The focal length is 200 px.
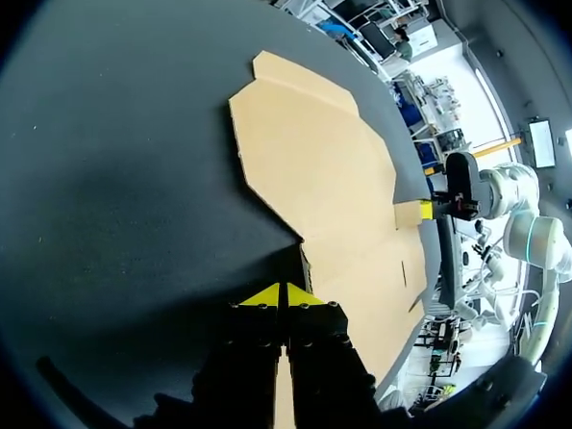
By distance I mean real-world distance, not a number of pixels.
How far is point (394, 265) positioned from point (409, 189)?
0.205 m

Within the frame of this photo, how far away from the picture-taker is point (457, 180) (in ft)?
0.804

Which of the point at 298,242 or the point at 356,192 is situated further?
the point at 356,192

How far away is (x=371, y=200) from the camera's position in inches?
8.56

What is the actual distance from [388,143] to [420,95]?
171.39 inches

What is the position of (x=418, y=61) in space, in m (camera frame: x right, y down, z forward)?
(2.780, -3.166, 2.610)

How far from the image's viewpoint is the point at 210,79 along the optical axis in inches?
4.63

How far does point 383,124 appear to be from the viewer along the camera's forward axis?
0.347 meters

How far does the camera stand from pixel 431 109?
301.6 centimetres

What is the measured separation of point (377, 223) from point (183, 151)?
0.207 m

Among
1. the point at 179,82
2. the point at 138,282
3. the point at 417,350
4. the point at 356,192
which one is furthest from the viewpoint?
the point at 417,350

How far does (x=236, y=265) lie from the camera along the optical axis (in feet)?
0.353

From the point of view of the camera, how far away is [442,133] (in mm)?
2965

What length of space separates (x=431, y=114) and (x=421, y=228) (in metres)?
4.212

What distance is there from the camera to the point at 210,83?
0.384 ft

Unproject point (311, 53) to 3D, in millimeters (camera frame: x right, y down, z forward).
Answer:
(40, -244, 235)

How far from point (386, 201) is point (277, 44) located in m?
0.247

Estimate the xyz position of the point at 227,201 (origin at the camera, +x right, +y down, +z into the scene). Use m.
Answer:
(-0.033, -0.007, 0.112)

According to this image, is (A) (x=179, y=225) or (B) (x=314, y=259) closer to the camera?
(A) (x=179, y=225)

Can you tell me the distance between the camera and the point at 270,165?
12.9 cm

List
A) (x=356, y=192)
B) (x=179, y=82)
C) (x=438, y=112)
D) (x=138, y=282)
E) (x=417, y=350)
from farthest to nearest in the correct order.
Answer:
(x=438, y=112)
(x=417, y=350)
(x=356, y=192)
(x=179, y=82)
(x=138, y=282)

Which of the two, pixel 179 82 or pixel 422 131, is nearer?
pixel 179 82

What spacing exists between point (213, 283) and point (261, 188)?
61mm
